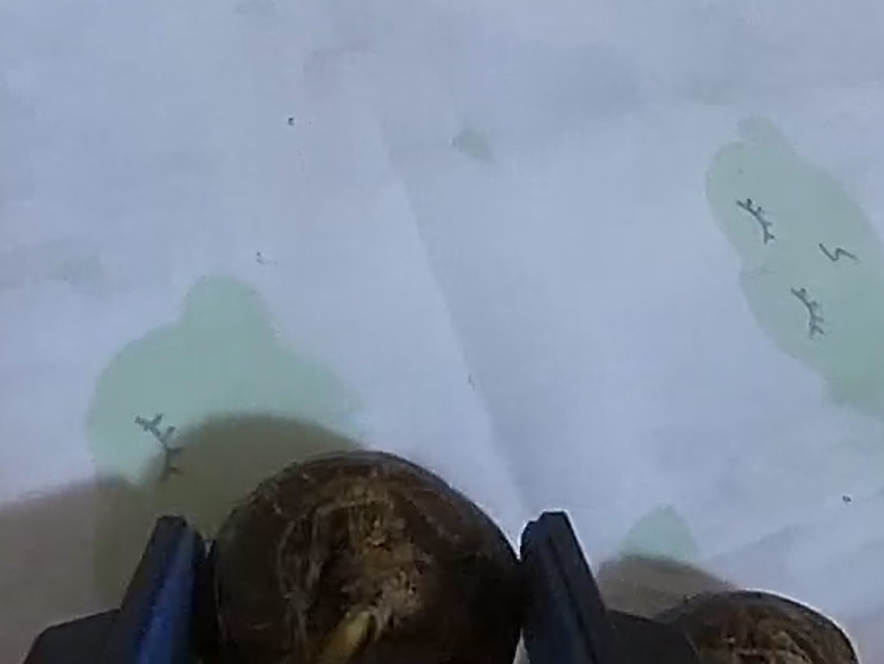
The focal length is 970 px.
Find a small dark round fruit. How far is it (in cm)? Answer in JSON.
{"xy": [358, 636], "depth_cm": 10.4}
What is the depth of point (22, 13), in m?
0.18
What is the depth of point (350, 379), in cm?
14.8
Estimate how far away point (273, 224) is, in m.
0.16
